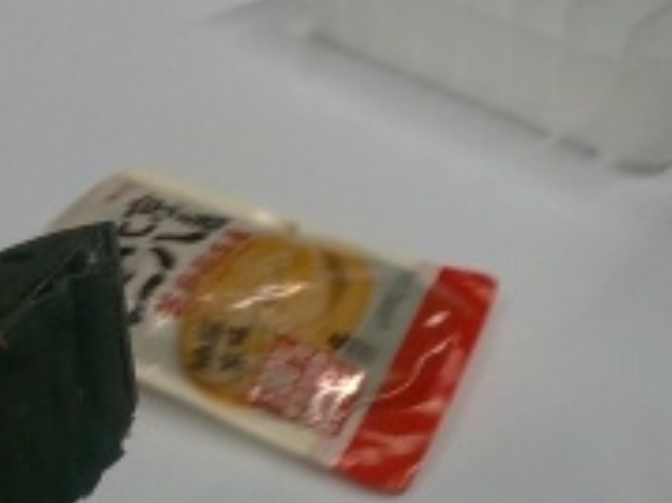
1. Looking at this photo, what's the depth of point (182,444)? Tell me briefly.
From where the picture was taken, point (182,444) is about 23.8 centimetres away.
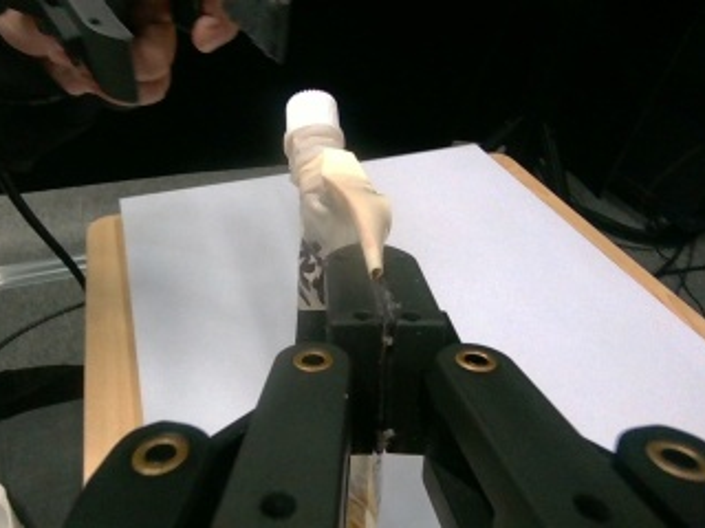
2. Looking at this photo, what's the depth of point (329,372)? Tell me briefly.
From where the picture was taken, point (329,372) is about 6.9 centimetres away.
